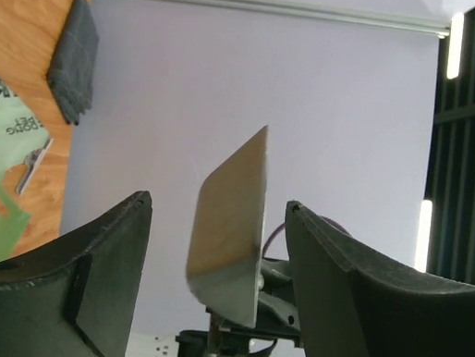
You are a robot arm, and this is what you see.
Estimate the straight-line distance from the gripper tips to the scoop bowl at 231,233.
Something like 2 cm.
